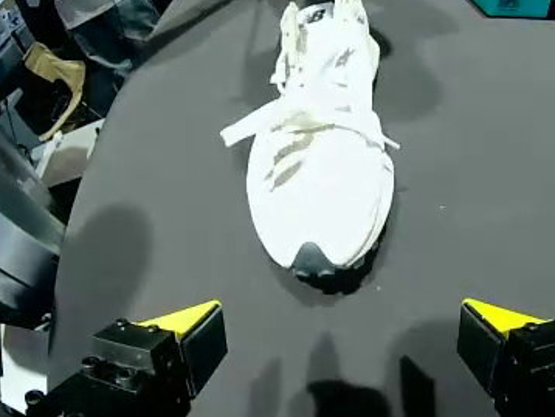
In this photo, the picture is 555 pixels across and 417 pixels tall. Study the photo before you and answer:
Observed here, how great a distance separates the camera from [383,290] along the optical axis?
0.230 metres

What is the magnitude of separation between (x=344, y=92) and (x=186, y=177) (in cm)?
19.3

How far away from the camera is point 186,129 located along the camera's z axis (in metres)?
0.383

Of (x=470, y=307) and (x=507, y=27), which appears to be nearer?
(x=470, y=307)

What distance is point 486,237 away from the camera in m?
0.224

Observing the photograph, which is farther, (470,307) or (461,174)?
(461,174)

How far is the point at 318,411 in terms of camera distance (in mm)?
198

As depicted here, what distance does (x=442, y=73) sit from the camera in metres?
0.329

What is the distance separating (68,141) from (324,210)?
3.246 feet

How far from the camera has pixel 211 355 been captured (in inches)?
4.18

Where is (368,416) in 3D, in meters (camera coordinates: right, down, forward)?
(0.054, 0.144, 0.187)

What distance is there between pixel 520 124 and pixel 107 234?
1.506 feet

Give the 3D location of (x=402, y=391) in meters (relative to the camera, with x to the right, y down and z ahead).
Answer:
(0.079, 0.128, 0.189)

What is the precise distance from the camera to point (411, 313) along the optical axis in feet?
0.704

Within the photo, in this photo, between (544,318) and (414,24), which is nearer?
(544,318)

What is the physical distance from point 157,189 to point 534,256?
36.8 centimetres

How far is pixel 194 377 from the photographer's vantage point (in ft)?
0.298
